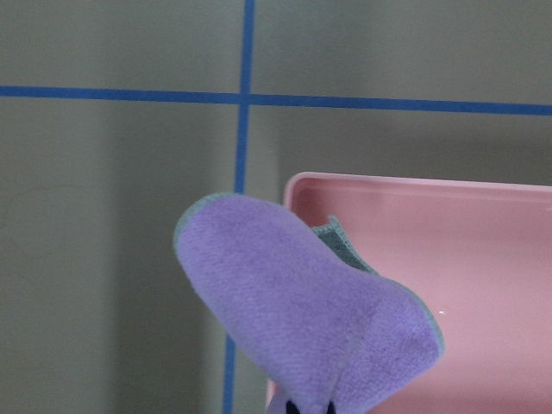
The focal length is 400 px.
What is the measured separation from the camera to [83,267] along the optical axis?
1.299 feet

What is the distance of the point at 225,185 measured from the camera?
390 millimetres

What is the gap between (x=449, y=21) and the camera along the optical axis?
380mm

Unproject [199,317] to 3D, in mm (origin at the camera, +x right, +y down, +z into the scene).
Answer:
(-77, 112, 397)

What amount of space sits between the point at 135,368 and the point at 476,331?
13.39 inches

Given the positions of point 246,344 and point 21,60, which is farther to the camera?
point 21,60

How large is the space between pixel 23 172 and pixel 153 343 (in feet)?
0.697

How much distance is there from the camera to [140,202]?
392mm

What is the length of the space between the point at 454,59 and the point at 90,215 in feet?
1.258

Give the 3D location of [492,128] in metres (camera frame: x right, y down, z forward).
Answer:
(0.207, -0.075, 0.383)

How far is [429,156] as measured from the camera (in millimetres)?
386

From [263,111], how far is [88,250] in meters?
0.220

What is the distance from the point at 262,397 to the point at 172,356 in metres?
0.099

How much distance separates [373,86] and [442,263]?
184mm

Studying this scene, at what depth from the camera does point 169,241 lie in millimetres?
393

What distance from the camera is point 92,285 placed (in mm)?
397

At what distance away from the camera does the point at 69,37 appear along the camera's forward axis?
0.386 m

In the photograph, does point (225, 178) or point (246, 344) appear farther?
point (225, 178)

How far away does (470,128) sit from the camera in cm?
38.4

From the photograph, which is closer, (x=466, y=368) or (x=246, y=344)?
(x=246, y=344)

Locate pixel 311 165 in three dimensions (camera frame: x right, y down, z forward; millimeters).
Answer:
(34, -39, 387)
